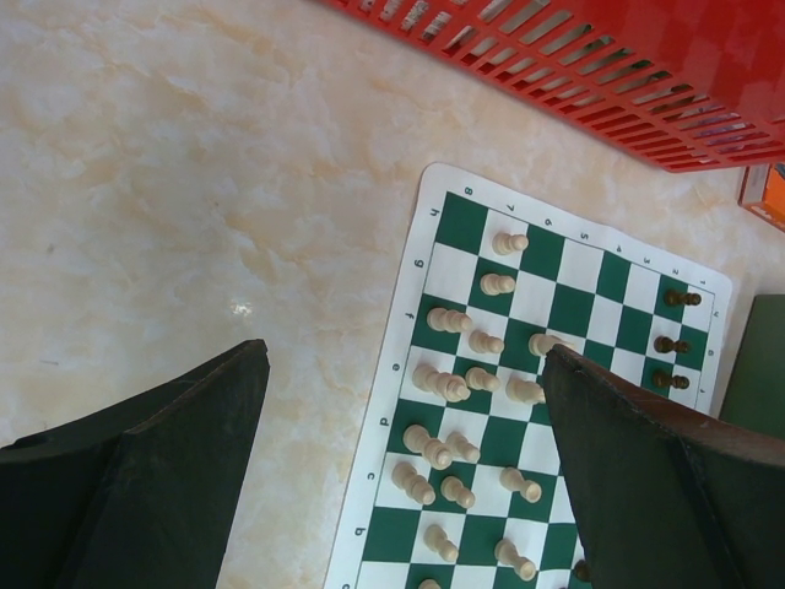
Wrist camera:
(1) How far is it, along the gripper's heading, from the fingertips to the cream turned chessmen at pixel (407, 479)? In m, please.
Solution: Approximately 0.029 meters
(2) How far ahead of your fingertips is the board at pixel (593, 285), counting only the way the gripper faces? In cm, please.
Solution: Approximately 17.9 centimeters
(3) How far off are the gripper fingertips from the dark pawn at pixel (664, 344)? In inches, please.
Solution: Approximately 13.9 inches
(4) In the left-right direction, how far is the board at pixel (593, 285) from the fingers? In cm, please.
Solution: 15.7 centimeters to the right
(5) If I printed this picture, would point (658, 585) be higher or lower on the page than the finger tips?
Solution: Lower
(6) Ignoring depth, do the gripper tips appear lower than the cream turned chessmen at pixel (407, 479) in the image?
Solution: No
